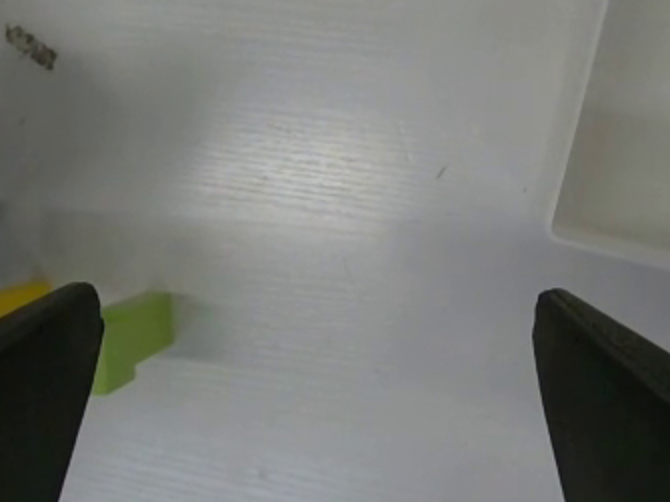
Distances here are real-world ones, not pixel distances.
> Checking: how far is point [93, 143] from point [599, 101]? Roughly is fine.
9 inches
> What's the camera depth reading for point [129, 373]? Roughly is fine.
13 inches
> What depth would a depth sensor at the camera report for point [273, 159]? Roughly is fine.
14 inches
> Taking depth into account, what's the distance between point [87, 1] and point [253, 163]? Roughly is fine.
4 inches
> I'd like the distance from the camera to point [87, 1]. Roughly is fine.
14 inches
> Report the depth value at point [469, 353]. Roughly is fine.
14 inches
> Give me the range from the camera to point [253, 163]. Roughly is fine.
14 inches
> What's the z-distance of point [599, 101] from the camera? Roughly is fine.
13 inches
